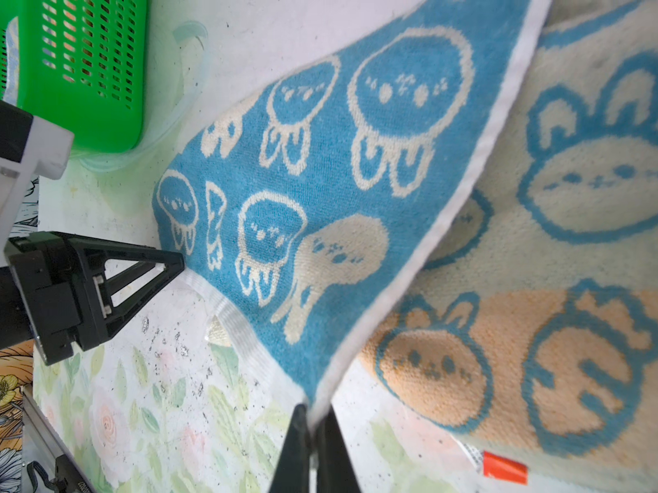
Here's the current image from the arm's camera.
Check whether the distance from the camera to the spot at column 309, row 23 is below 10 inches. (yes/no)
yes
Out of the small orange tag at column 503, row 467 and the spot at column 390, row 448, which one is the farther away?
the spot at column 390, row 448
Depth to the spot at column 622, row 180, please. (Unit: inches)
approximately 4.2 inches
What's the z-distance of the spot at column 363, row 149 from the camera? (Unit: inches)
approximately 5.8 inches
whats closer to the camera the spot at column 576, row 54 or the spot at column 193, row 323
the spot at column 576, row 54
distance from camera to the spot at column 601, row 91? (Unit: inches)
approximately 4.3 inches
